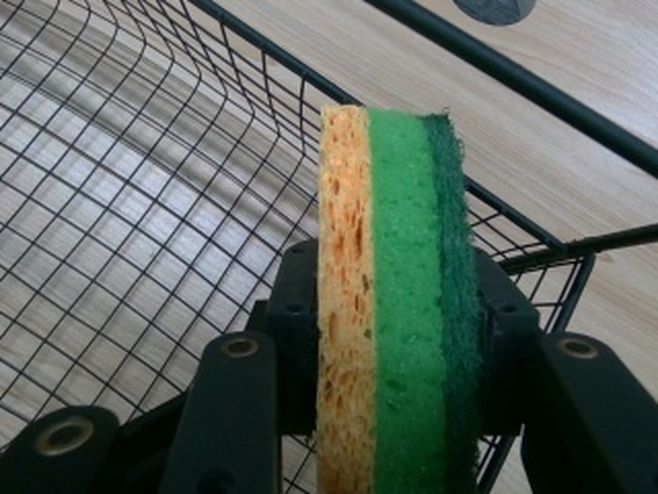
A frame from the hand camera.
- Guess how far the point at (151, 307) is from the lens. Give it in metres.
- approximately 0.170 m
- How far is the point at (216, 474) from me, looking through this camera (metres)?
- approximately 0.050 m
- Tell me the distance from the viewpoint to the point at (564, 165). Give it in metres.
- approximately 0.204 m
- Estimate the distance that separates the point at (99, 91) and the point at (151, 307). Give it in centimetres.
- approximately 9.2 cm
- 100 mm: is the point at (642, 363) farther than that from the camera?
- yes
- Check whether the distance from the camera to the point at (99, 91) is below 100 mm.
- no
